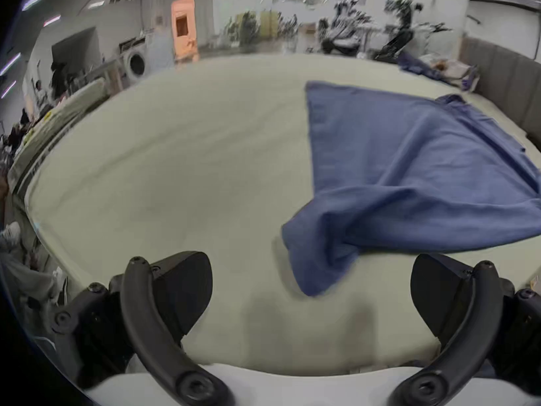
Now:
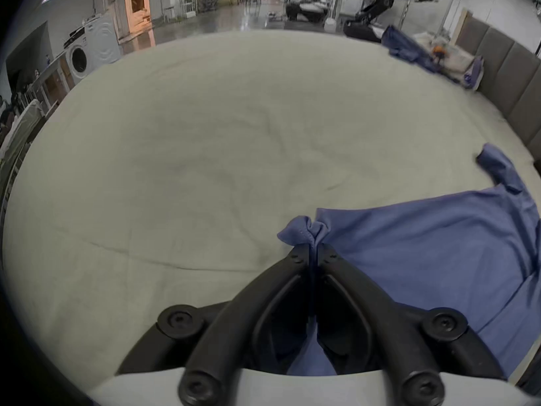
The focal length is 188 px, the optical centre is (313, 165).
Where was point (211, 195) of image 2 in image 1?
[308, 86]
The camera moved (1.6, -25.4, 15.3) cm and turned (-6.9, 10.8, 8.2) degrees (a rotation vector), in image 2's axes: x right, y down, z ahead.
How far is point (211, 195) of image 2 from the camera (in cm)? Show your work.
Same point in image 1: (308, 86)
Lens distortion: too large to triangulate
Depth by eye ≈ 21.1 cm
